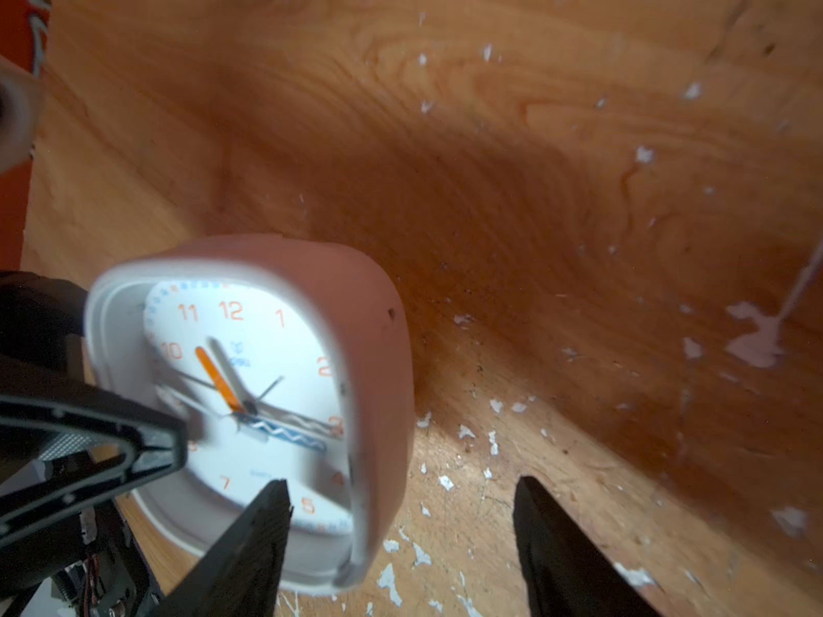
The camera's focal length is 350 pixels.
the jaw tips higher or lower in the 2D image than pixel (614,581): higher
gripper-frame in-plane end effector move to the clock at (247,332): 0.053 m to the left / 0.027 m up
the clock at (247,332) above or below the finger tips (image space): above
